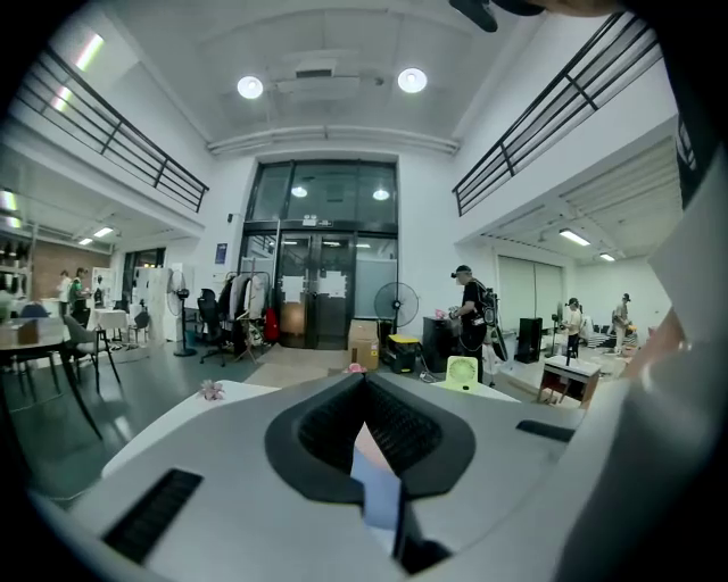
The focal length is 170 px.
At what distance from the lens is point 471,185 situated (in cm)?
319.1

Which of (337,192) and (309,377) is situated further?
(337,192)

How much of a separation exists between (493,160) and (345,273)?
3.870 metres

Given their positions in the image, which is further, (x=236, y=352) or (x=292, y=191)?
(x=292, y=191)

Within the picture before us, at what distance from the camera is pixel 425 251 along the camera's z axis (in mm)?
3742

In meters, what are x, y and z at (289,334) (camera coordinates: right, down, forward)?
(-1.721, 1.107, 3.755)

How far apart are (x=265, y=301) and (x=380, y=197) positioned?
3.800m

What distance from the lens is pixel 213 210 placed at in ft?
11.348

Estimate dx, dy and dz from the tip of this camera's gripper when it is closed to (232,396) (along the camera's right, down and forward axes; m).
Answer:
(-0.513, 0.368, 0.395)

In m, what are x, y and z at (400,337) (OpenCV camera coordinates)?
(0.660, 0.880, 2.938)

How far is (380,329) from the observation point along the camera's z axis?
3.783 metres

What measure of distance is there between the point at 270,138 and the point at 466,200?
5.208 metres

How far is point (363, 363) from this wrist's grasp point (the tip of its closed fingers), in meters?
3.004

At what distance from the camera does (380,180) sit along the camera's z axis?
4.184 metres

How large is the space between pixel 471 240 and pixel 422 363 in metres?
3.145

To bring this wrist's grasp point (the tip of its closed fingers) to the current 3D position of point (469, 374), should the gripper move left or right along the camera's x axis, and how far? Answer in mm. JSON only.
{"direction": "right", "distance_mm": 481}

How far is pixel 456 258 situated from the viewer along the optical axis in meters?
3.768

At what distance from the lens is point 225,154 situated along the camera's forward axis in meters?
3.442

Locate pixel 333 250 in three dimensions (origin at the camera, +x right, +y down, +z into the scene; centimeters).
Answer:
(-68.7, -85.3, 391.0)

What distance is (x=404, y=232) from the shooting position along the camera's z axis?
3745 millimetres

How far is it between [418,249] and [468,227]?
118.9cm

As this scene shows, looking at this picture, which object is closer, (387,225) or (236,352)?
(236,352)

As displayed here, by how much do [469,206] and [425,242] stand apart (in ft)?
4.403

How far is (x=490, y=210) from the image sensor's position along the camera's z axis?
2.538 m

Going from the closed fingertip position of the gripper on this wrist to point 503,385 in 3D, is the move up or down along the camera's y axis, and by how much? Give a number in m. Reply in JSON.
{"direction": "down", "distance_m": 1.624}
